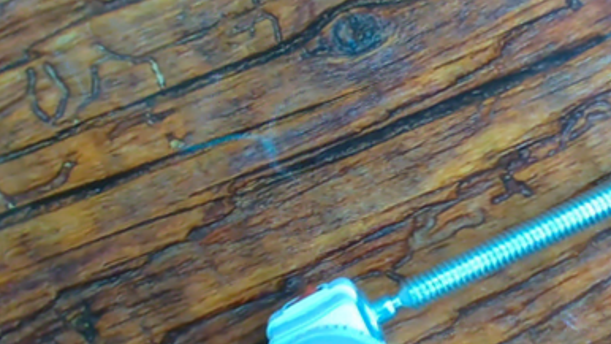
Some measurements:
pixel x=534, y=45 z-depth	13 inches
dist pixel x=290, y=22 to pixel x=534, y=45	4 inches
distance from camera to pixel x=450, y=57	13 inches
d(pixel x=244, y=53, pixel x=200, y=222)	3 inches
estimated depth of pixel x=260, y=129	13 inches
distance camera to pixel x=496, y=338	13 inches
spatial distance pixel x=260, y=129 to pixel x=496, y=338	6 inches
